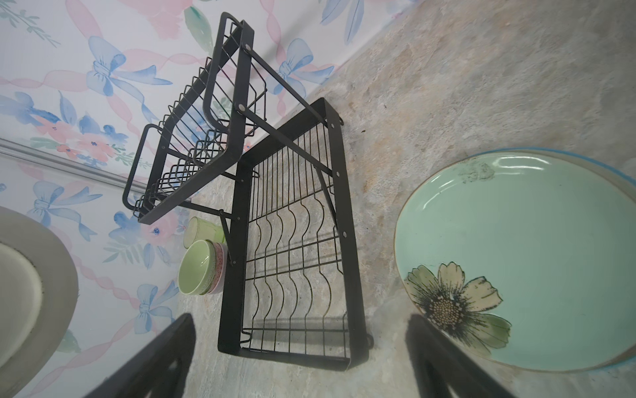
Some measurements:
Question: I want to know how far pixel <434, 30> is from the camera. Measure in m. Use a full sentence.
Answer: Seen from the camera, pixel <434, 30> lies at a depth of 0.379 m.

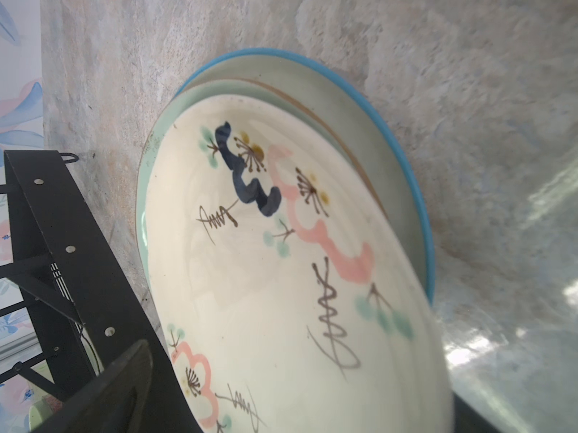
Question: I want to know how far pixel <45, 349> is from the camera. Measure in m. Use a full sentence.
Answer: Seen from the camera, pixel <45, 349> lies at a depth of 0.359 m.

